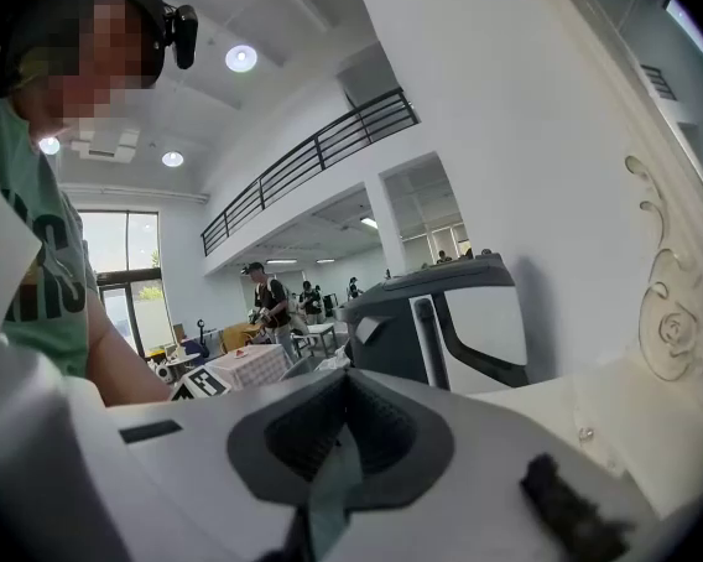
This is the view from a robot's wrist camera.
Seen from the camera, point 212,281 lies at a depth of 467 cm.
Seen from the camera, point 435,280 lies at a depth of 58 cm.
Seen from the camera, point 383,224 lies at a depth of 225 cm.
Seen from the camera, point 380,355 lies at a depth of 65 cm.
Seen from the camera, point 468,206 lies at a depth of 174 cm.
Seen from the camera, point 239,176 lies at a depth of 371 cm.
